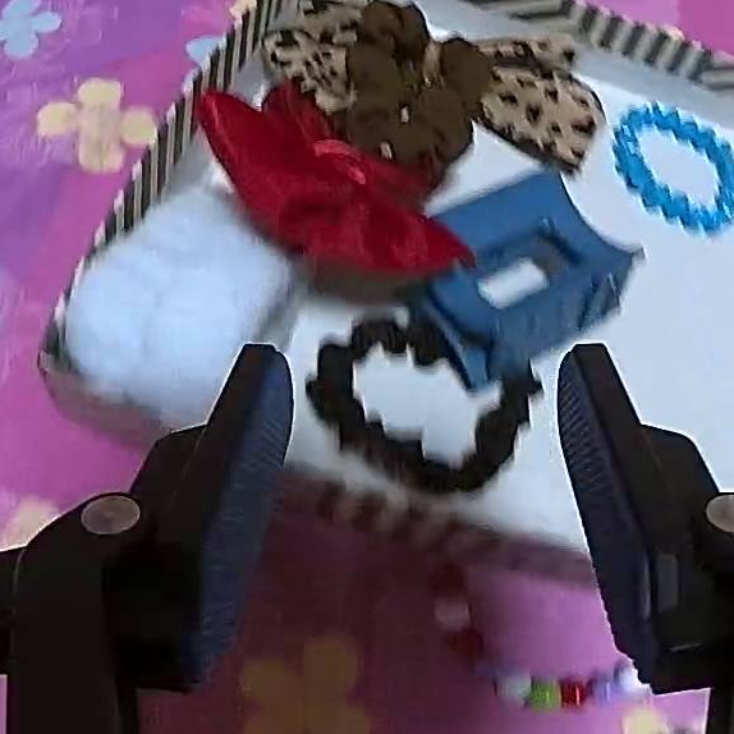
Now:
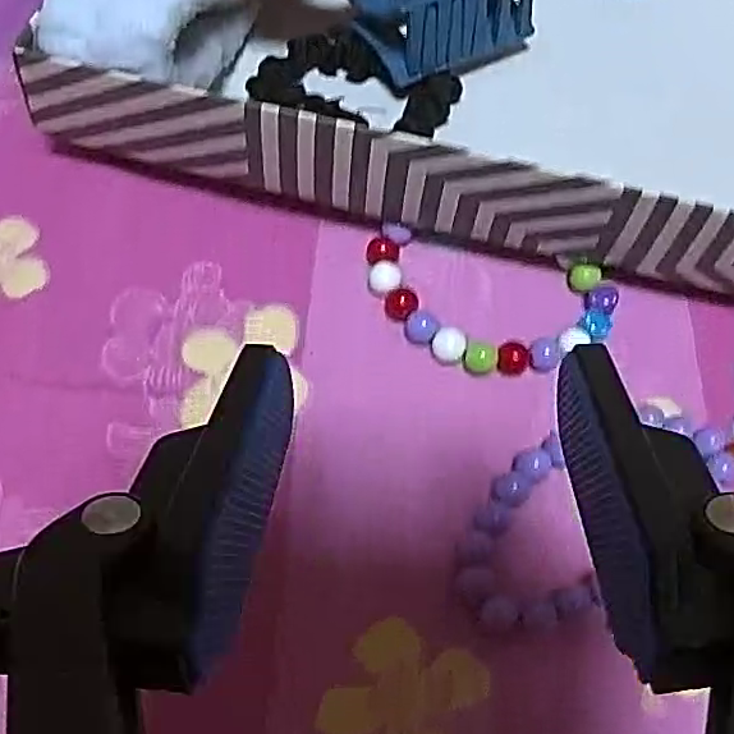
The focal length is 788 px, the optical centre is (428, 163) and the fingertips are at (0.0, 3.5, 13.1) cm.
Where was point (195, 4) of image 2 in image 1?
[258, 321]
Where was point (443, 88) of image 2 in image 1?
[523, 394]
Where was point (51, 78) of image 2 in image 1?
[87, 401]
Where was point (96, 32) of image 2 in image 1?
[143, 360]
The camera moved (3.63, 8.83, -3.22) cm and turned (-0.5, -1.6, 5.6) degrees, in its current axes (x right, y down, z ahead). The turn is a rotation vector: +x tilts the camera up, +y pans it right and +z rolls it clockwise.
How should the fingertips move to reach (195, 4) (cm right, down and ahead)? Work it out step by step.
In image 1: (258, 321)
Lens distortion: small
Corrected for the turn = (258, 321) rotated by (0.5, 1.6, -5.6) degrees = (297, 328)
Parallax in y = 328 - 4 = 324 px
Pixels from centre = 328 - 163 = 165 px
Depth = (focal length × move down - pixels from centre × move ahead) / parallax = (788 × 8.83 - 165 × (-3.22)) / 324 = (6958.04 - (-531.3)) / 324 = 7489.34 / 324 = 23.1 cm
Right of the camera ≈ -7.2 cm
Down from the camera ≈ -4.9 cm
Offset = (right, down, depth) - fingertips = (-7.2, -4.9, 23.1) - (0.0, 3.5, 13.1) = (-7.2, -8.4, 10.0) cm
Is that point where the fingertips would close? no
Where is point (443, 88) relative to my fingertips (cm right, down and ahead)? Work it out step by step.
In image 1: (523, 394)
Lens distortion: small
Corrected for the turn = (523, 394) rotated by (0.5, 1.6, -5.6) degrees = (567, 376)
Parallax in y = 376 - 88 = 288 px
Pixels from centre = 376 - 163 = 213 px
Depth = (focal length × move down - pixels from centre × move ahead) / parallax = (788 × 8.83 - 213 × (-3.22)) / 288 = (6958.04 - (-685.86)) / 288 = 7643.9 / 288 = 26.5 cm
Right of the camera = (x - centre x) × depth / focal length = (443 - 428) × 26.5 / 788 = 0.5 cm
Down from the camera = (y - centre y) × depth / focal length = (88 - 163) × 26.5 / 788 = -2.5 cm
Offset = (right, down, depth) - fingertips = (0.5, -2.5, 26.5) - (0.0, 3.5, 13.1) = (0.5, -6.0, 13.4) cm
Is that point where the fingertips would close? no
